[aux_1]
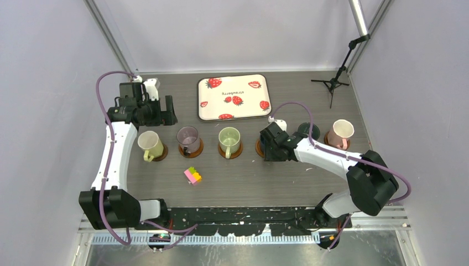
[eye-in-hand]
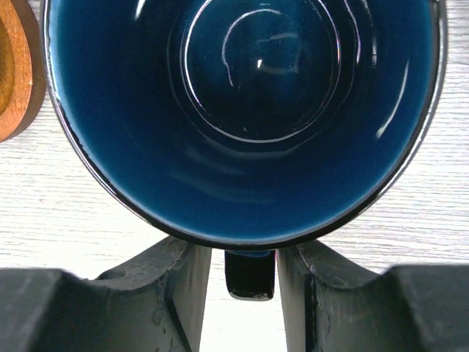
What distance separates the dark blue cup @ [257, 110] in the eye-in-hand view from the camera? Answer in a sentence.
The distance from the camera to the dark blue cup @ [257, 110] in the eye-in-hand view is 148 millimeters.
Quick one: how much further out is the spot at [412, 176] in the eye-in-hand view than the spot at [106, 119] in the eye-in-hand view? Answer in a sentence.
How much farther the spot at [412, 176] in the eye-in-hand view is than the spot at [106, 119] in the eye-in-hand view from the camera: 75 millimeters.
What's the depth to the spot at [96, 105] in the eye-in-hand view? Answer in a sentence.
The scene depth at the spot at [96, 105] in the eye-in-hand view is 89 millimeters.
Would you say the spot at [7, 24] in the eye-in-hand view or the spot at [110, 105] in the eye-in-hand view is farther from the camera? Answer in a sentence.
Depth comparison of the spot at [7, 24] in the eye-in-hand view and the spot at [110, 105] in the eye-in-hand view: the farther is the spot at [7, 24] in the eye-in-hand view.
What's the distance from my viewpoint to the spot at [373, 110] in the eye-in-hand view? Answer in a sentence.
The spot at [373, 110] in the eye-in-hand view sits 91 millimeters from the camera.
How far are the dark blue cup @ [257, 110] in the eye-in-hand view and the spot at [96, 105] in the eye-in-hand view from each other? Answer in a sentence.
The real-world distance between the dark blue cup @ [257, 110] in the eye-in-hand view and the spot at [96, 105] in the eye-in-hand view is approximately 77 millimeters.
